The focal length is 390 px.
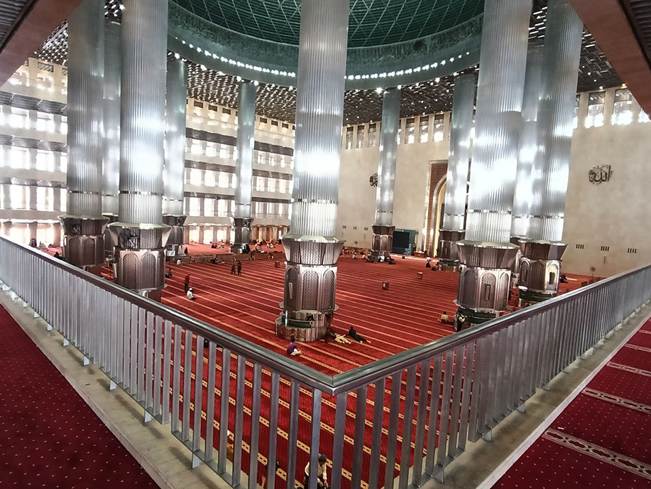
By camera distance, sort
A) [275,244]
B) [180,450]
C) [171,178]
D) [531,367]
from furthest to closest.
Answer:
[275,244] → [171,178] → [531,367] → [180,450]

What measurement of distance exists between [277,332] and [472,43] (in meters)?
12.7

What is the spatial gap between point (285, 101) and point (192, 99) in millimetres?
5547

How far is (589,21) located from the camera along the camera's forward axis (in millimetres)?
3004

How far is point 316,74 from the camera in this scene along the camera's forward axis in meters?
6.00

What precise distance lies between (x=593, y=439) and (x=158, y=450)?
2.42m

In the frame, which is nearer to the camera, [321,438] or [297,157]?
[321,438]

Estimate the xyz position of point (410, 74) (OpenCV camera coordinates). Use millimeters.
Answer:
(3402, -6838, 16104)

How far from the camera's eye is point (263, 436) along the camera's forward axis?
2927mm

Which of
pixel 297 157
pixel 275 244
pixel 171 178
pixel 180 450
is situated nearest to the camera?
pixel 180 450

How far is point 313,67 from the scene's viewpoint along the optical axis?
236 inches

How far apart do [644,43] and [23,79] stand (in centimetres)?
2069

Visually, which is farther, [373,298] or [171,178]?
[171,178]

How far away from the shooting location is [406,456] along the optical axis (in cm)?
169

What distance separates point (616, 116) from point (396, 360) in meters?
18.9

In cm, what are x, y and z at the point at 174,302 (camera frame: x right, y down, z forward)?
(-302, 116, 770)

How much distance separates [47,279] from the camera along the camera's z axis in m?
3.54

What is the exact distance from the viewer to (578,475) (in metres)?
2.00

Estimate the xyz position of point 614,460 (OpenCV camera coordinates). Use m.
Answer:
(1.51, 1.13, 2.15)

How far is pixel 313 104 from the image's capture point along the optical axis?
19.8 feet

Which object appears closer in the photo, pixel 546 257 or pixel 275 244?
pixel 546 257

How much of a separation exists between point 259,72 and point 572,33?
1133 cm

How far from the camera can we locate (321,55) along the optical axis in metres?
5.97
